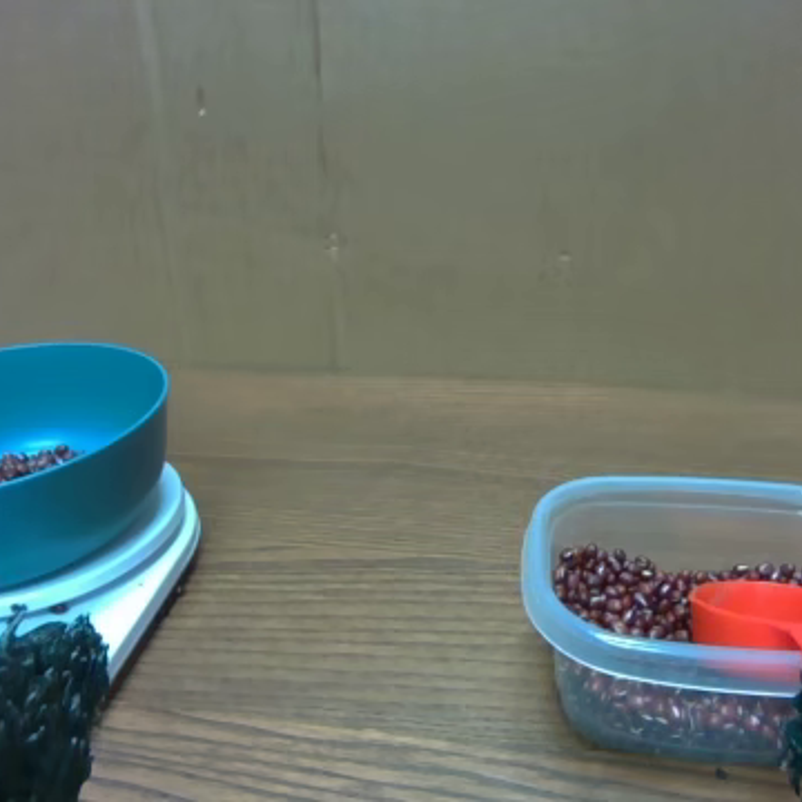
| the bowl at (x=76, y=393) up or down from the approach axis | down |
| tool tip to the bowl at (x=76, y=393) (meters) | 0.406 |
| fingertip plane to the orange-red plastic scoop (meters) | 0.134 |
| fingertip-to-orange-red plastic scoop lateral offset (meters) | right by 0.118 |
